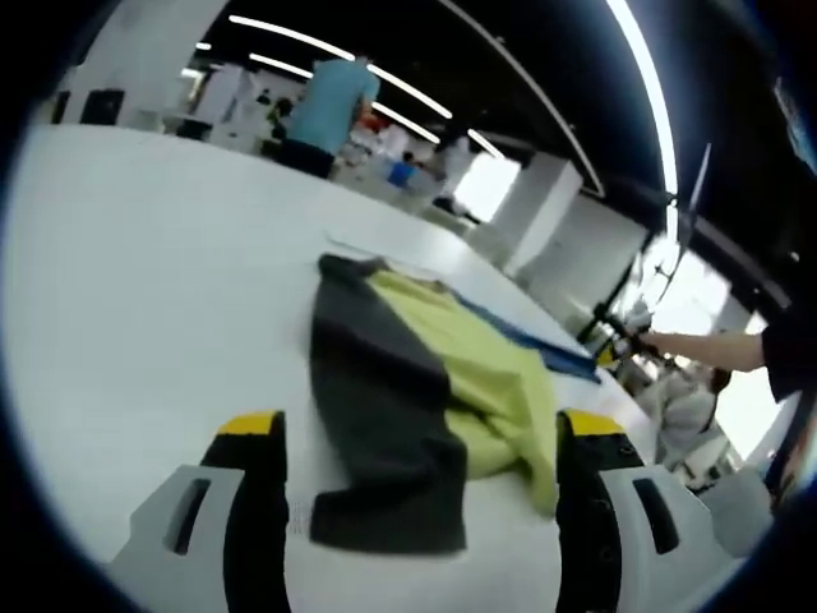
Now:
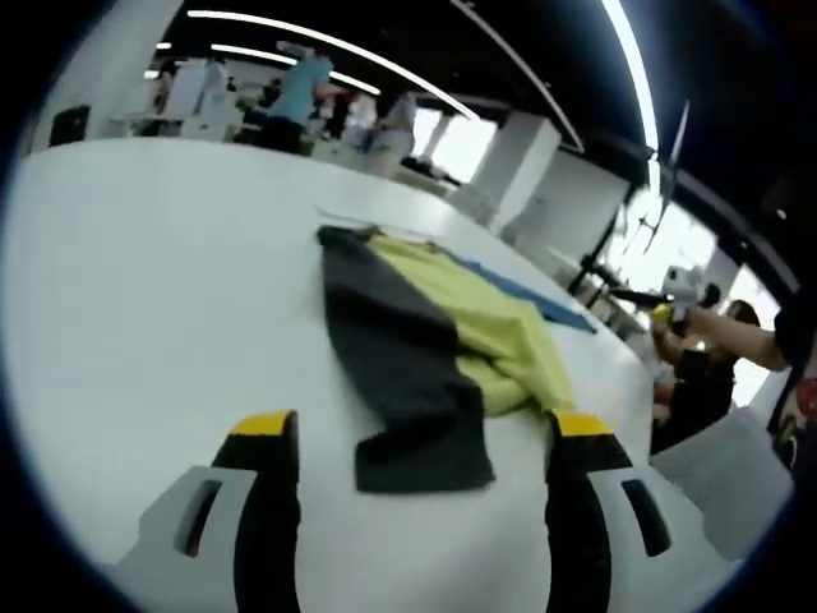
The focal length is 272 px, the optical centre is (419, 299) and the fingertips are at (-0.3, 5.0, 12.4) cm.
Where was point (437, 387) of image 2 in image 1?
[417, 443]
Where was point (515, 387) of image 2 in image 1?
[504, 448]
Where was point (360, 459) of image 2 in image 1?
[323, 514]
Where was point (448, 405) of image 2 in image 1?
[426, 465]
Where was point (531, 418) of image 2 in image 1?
[519, 482]
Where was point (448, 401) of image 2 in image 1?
[427, 460]
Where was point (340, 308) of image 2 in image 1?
[327, 346]
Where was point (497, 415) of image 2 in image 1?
[481, 478]
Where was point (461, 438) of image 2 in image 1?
[437, 500]
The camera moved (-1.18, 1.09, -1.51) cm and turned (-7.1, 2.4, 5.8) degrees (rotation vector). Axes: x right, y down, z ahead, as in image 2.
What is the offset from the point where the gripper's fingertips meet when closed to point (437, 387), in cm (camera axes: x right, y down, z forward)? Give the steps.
In image 1: (417, 443)
Lens distortion: small
With the camera's turn undone = (417, 443) rotated by (7.1, -2.4, -5.8) degrees = (418, 402)
Shift in x = 418 − 437 = -19 px
Pixels from centre = 418 − 419 = -1 px
Depth = (focal length × move right − pixels from centre × move ahead) / shift = (272 × (-1.18) − (-1) × (-1.51)) / (-19) = (-320.96 − 1.51) / (-19) = -322.47 / (-19) = 17.0 cm
Right of the camera ≈ 1.2 cm
Down from the camera ≈ 5.7 cm
Offset = (right, down, depth) − fingertips = (1.2, 5.7, 17.0) − (-0.3, 5.0, 12.4) = (1.5, 0.7, 4.6) cm
Between the fingers? no
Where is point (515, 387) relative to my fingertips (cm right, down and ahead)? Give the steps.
In image 1: (504, 448)
Lens distortion: too large to triangulate
Depth by eye ≈ 21.4 cm
Right of the camera ≈ 8.2 cm
Down from the camera ≈ 7.5 cm
Offset = (right, down, depth) − fingertips = (8.2, 7.5, 21.4) − (-0.3, 5.0, 12.4) = (8.5, 2.5, 9.0) cm
Between the fingers? no
